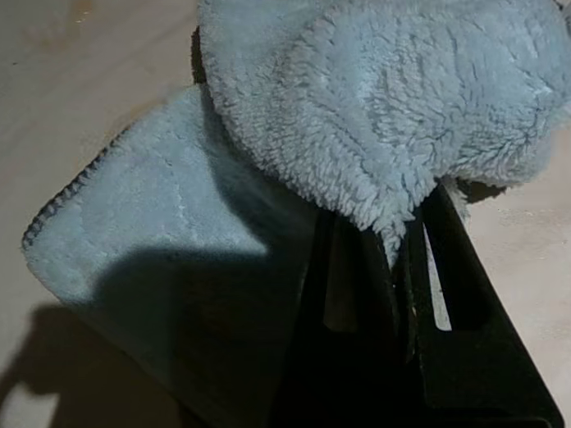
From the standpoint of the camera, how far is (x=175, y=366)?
155mm

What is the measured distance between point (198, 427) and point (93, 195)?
0.248 ft

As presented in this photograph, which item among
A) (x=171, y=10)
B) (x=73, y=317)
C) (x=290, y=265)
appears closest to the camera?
(x=290, y=265)

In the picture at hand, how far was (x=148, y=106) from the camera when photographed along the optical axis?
0.191 meters

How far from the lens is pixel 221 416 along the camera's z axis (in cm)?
15.2

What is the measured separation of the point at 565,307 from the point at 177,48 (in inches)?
6.54

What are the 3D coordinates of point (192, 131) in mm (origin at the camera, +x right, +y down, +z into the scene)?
(-27, -24, 158)

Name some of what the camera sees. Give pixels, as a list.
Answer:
- fluffy light blue cloth (390, 83)

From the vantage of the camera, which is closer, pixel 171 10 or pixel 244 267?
pixel 244 267

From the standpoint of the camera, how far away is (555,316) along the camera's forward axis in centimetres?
17.6

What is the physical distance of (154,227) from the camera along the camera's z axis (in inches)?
6.21

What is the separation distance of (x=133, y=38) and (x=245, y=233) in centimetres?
9.2

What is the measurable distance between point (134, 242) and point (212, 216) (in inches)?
0.91

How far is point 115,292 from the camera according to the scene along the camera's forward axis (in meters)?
0.157

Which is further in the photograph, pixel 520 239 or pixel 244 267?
pixel 520 239

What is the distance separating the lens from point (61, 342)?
17.3 centimetres

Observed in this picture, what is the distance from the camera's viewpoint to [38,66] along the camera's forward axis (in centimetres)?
19.4

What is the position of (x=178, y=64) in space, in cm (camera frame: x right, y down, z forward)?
(-3.8, -5.4, 19.5)
